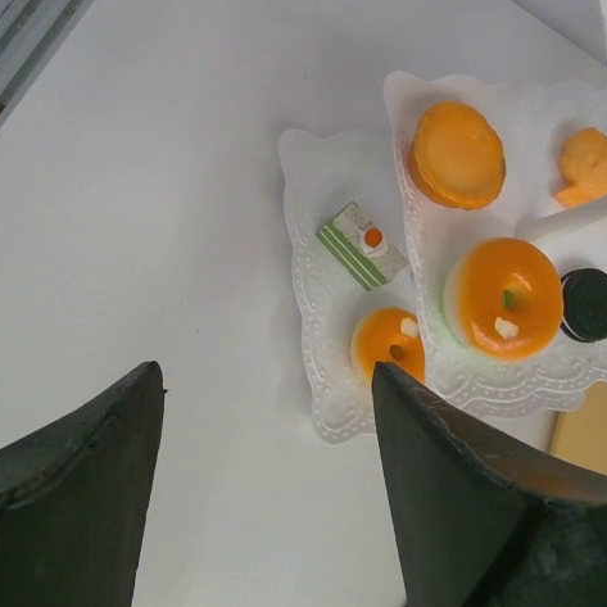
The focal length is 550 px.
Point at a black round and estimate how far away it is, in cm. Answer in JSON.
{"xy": [593, 304], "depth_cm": 33.6}
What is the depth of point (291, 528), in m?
0.399
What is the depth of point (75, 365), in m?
0.381
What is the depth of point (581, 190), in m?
0.344
